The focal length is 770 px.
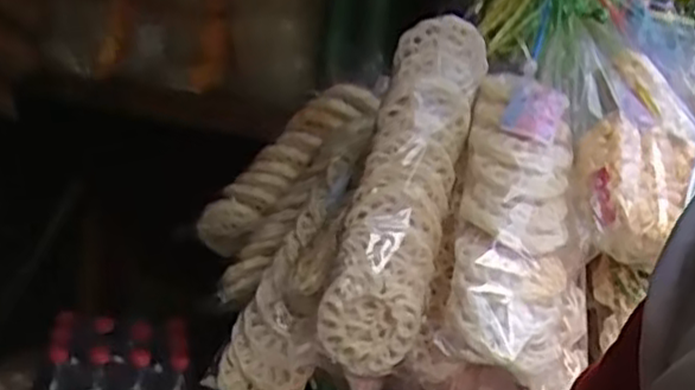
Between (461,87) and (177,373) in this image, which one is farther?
(177,373)

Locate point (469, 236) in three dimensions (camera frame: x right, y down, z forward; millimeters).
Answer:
(116, 39, 732)

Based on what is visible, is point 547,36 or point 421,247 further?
point 547,36

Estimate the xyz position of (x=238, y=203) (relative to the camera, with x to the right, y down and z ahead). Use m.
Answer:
(-0.150, 0.011, 1.060)

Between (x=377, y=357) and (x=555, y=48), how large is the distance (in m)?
0.458

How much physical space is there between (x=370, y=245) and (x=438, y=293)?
119 millimetres

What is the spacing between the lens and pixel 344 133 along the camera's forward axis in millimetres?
1025

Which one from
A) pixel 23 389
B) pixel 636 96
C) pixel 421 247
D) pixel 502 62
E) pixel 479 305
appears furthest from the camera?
pixel 23 389

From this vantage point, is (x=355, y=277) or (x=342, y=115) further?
(x=342, y=115)

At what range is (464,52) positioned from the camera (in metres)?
0.833

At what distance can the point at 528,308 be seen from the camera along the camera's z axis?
698 mm

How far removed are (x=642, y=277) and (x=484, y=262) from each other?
230 mm

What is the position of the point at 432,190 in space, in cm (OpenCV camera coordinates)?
(8.7, -0.5, 78.8)

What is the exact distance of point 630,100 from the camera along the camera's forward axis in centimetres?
84.4

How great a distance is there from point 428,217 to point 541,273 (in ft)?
0.402

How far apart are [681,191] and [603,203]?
107 mm

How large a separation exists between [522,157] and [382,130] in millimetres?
144

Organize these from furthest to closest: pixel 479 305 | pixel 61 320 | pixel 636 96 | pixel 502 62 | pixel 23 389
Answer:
pixel 23 389 → pixel 61 320 → pixel 502 62 → pixel 636 96 → pixel 479 305

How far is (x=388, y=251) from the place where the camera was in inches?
29.41

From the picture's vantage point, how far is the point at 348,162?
3.080 feet

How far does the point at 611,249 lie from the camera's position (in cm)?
76.6

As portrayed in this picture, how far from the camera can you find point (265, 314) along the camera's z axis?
90.3cm

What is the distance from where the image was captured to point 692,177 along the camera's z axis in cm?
80.7
